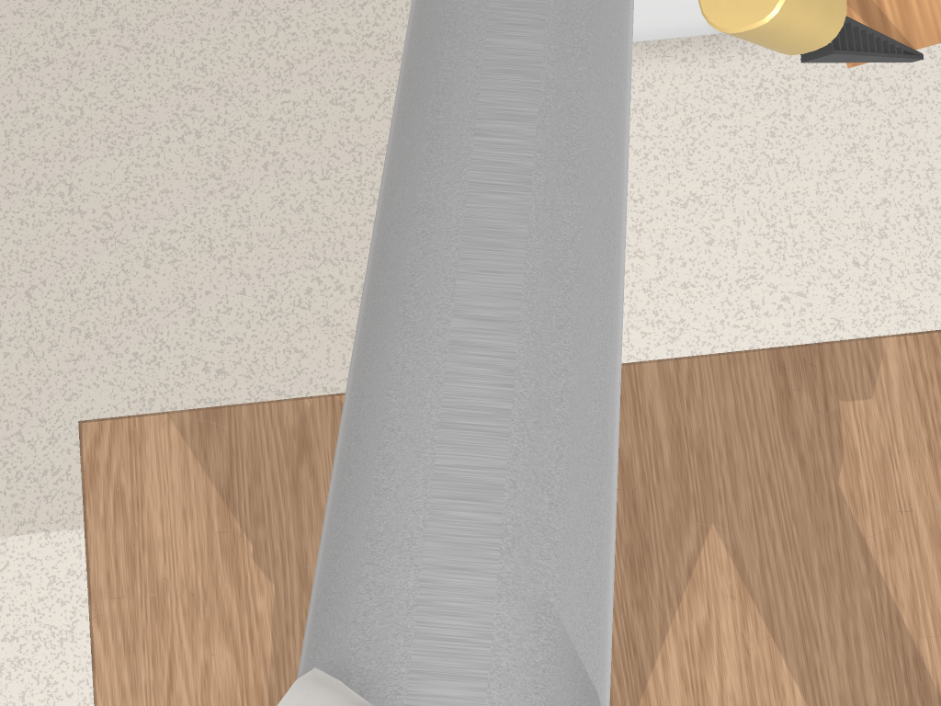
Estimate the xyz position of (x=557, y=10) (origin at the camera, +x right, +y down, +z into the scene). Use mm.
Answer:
(21, -82, 428)

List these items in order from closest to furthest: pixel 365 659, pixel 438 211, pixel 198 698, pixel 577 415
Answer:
pixel 365 659
pixel 577 415
pixel 438 211
pixel 198 698

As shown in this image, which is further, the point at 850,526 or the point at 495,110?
the point at 850,526

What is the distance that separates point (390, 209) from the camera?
15.67 inches

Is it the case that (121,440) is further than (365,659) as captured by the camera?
Yes

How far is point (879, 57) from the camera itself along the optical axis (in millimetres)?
725

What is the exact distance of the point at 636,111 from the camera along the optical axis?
2045 millimetres

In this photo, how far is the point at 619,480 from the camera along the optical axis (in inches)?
39.20

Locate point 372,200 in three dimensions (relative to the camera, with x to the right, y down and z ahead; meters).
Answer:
(-0.110, -0.171, 2.014)

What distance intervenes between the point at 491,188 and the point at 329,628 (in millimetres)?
109

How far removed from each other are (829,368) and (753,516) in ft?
0.317

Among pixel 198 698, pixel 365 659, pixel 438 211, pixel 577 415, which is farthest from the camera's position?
pixel 198 698

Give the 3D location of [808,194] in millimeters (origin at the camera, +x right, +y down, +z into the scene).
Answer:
(381, -179, 2021)

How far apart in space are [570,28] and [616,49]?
17mm

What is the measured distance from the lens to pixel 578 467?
13.57 inches

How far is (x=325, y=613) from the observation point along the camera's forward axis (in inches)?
12.86

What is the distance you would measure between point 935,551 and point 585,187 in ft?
2.141

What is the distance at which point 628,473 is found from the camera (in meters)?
0.997

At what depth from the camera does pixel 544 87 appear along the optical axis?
408 mm

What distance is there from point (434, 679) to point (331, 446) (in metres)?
0.700

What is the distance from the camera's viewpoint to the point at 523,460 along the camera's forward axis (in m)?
0.337

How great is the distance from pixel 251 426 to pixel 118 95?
1.131 meters

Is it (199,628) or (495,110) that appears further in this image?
(199,628)
